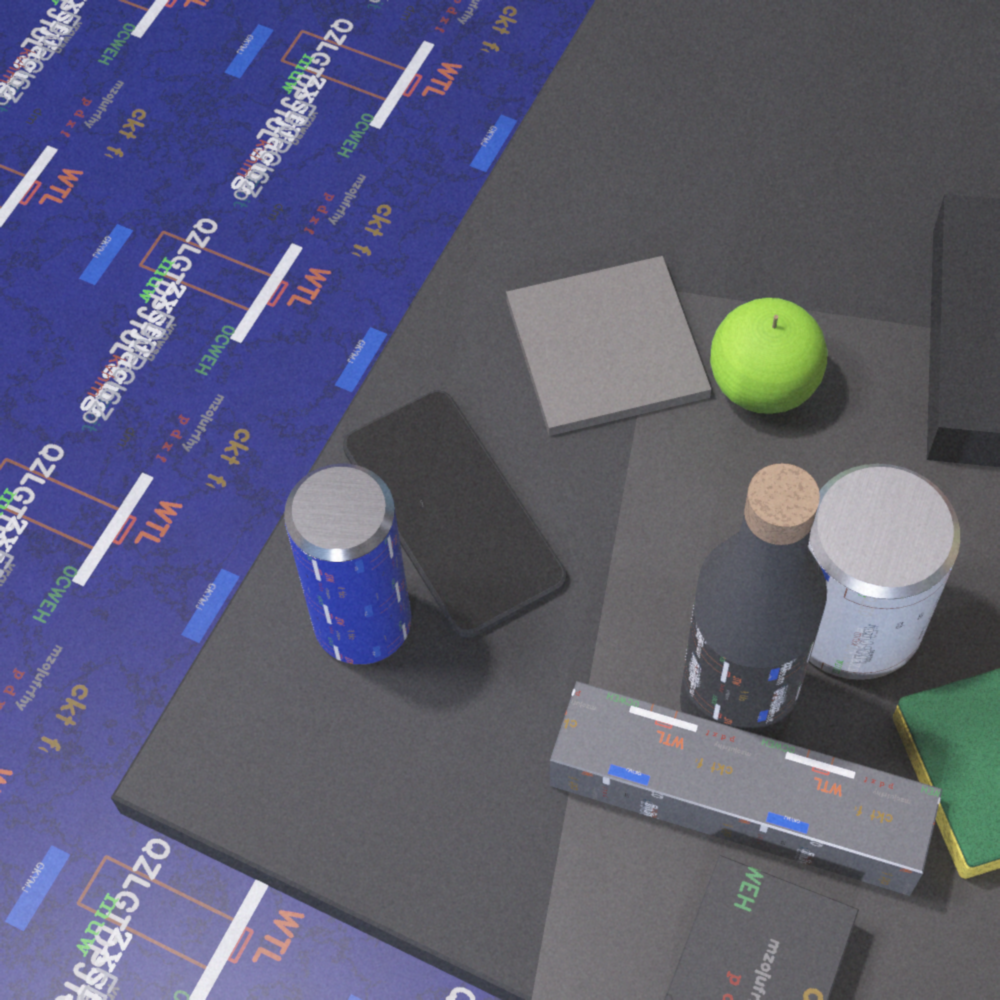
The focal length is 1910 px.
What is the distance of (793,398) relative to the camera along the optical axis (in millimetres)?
1056

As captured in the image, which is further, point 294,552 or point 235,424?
point 235,424

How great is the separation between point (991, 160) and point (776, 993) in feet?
1.772

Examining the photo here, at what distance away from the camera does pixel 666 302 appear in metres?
1.116

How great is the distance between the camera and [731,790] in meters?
0.945

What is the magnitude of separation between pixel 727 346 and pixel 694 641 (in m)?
0.205

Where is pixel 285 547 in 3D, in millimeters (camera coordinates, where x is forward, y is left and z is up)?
(1058, 119, -26)

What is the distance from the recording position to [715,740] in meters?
0.957

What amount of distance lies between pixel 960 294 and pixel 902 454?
0.097 meters

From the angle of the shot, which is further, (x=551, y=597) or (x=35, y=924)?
(x=35, y=924)

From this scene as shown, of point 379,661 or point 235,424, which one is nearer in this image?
point 379,661

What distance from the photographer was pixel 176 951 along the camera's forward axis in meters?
1.826

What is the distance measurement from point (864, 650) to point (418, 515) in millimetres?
254

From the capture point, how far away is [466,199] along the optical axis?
2232 mm

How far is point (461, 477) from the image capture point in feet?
3.500

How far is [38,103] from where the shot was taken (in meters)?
2.314

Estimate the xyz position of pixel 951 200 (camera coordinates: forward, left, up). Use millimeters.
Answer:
(1111, -262, 174)
